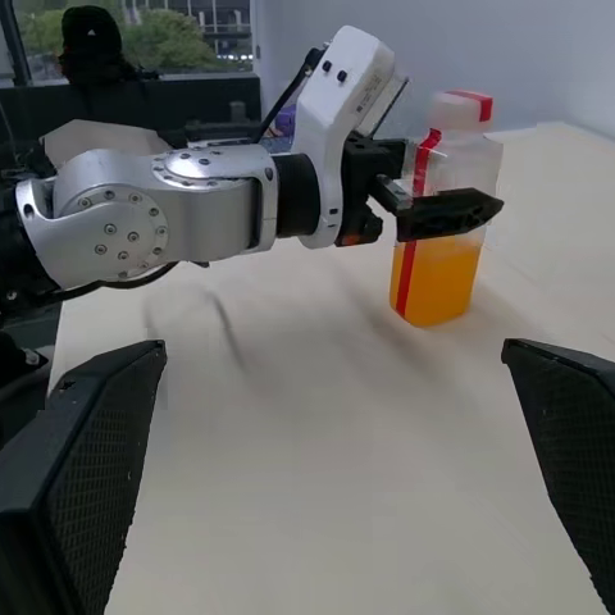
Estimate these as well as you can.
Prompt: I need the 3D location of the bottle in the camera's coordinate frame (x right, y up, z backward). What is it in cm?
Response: [10.9, 2.8, -36.7]

